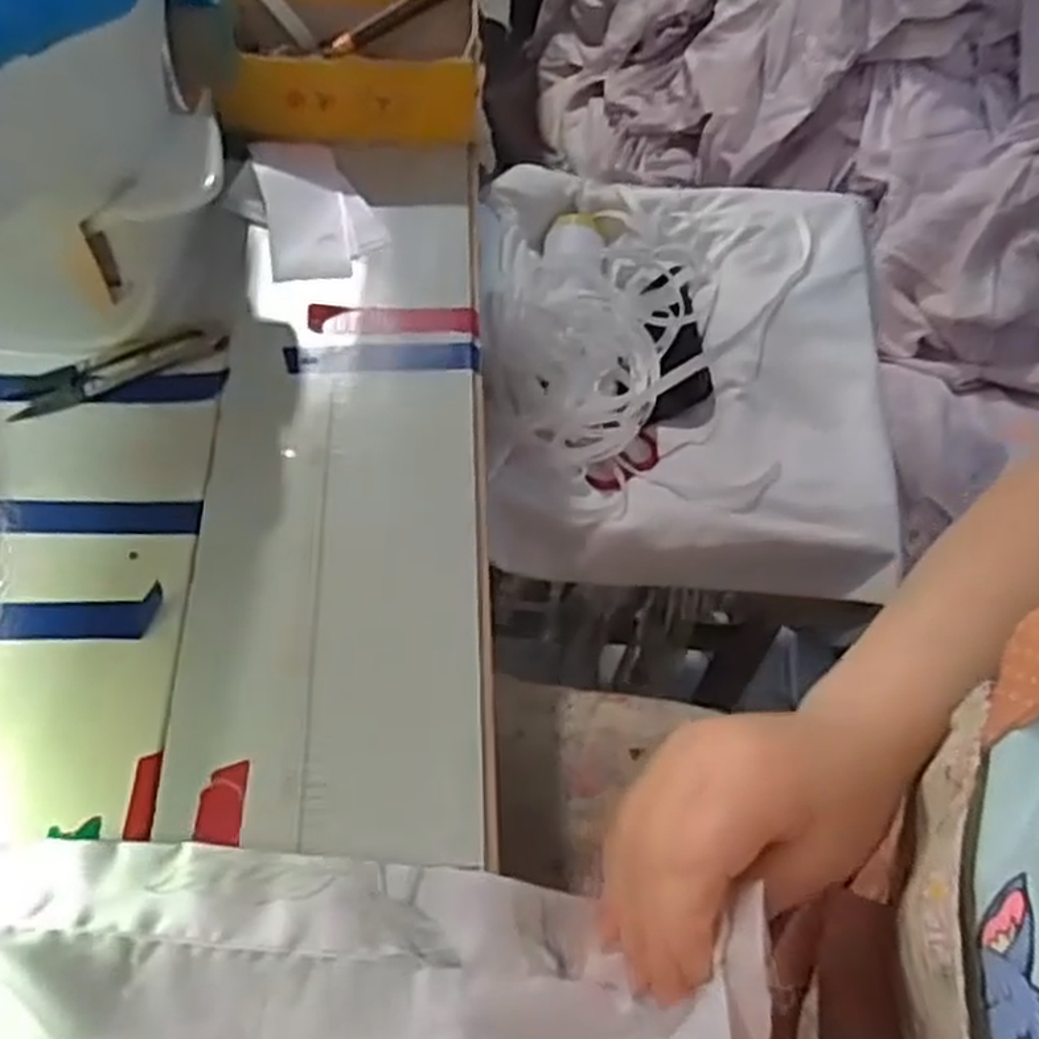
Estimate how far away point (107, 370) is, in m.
0.45
